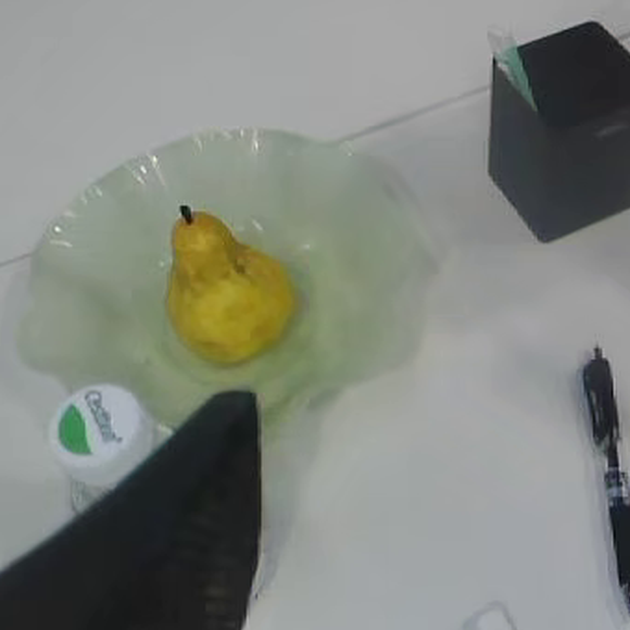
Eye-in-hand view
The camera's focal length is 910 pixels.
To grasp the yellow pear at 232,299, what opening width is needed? 2.8 in
